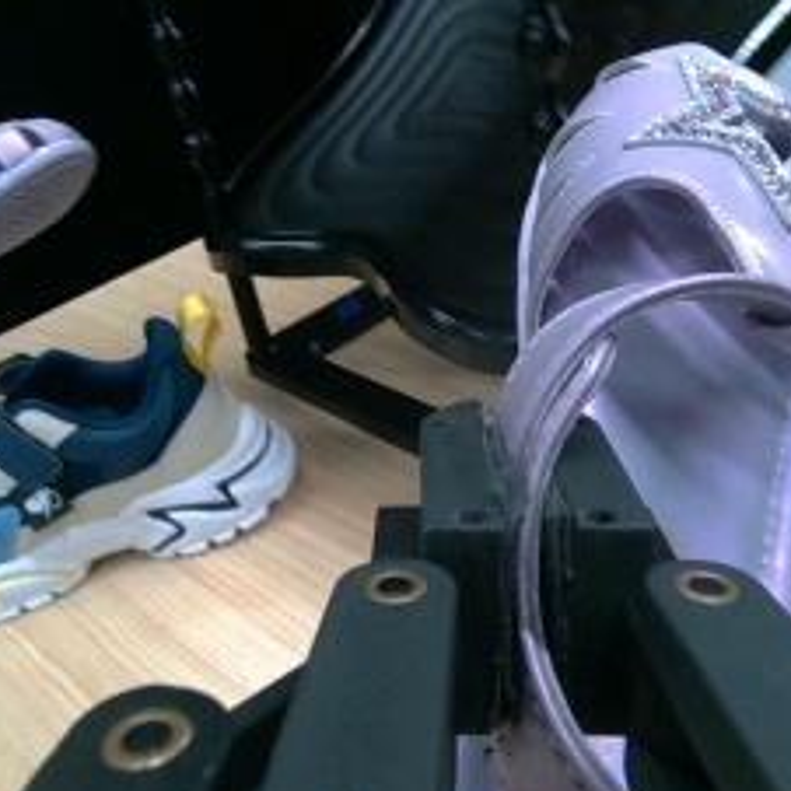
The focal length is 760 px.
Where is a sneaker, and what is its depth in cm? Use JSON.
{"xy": [113, 456], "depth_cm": 33.7}
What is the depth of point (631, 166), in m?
0.123
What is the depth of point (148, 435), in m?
0.338
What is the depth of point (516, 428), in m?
0.104
